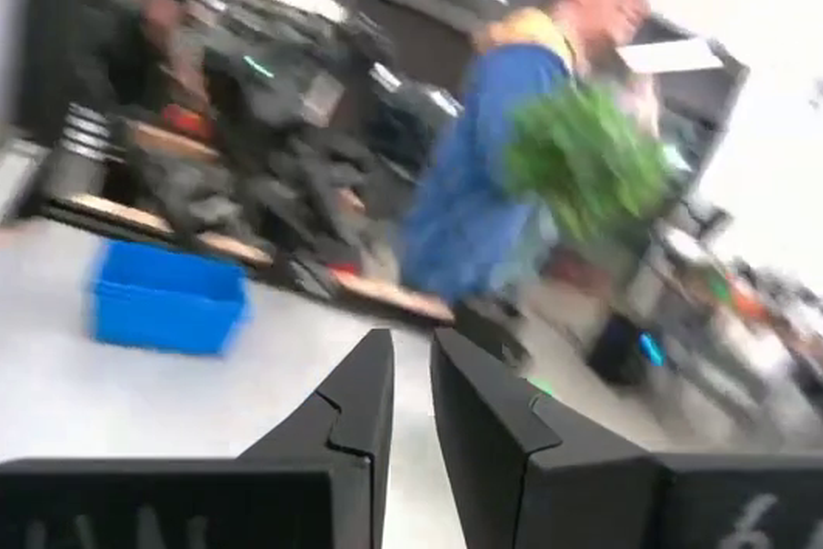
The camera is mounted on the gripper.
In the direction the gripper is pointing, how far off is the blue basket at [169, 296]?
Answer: Around 35.5 centimeters forward.
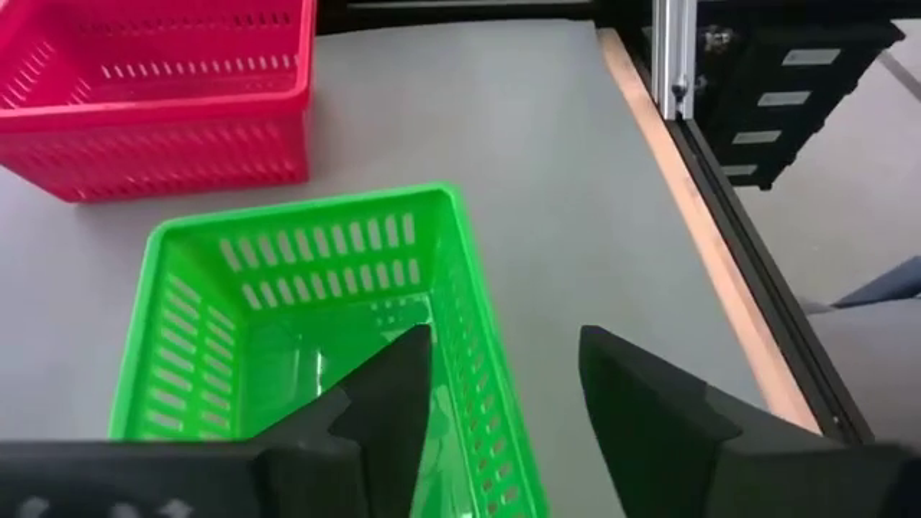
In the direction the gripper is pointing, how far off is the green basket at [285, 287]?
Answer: Around 8.5 centimeters forward.
